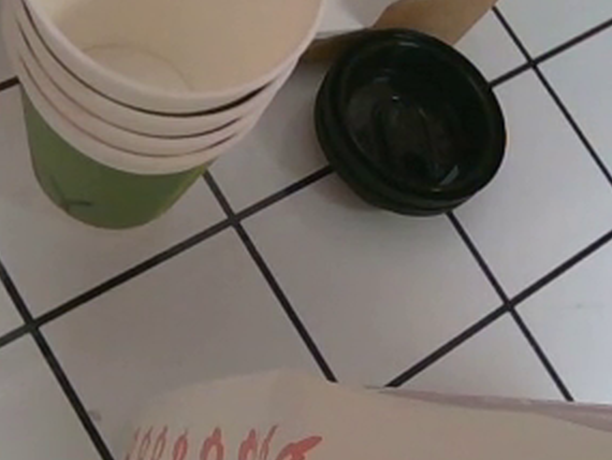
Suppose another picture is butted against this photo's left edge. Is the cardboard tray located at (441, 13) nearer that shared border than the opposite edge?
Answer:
No
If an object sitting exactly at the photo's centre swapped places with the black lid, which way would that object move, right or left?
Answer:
Right
